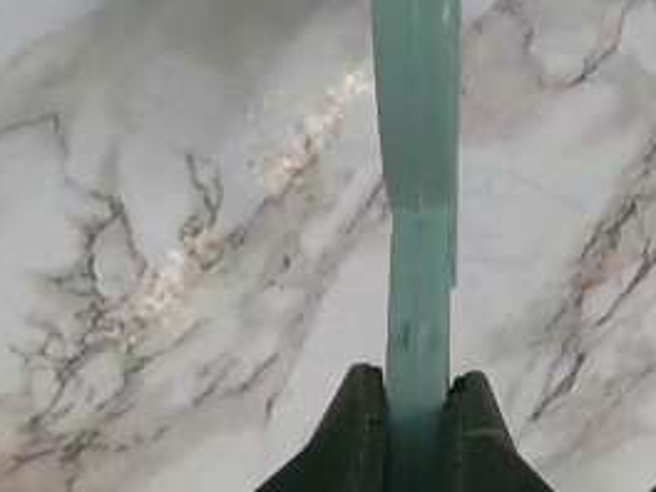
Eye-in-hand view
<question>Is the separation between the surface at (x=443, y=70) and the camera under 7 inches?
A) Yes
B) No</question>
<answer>A)</answer>
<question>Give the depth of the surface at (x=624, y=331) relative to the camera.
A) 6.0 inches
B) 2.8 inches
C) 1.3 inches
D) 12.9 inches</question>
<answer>D)</answer>
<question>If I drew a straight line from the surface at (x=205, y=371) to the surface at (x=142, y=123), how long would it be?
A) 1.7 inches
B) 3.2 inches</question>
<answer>B)</answer>
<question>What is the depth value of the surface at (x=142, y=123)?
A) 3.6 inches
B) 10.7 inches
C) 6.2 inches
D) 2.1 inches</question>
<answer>B)</answer>
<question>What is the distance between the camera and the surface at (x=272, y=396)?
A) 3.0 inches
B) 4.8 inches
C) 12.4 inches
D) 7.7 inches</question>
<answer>C)</answer>
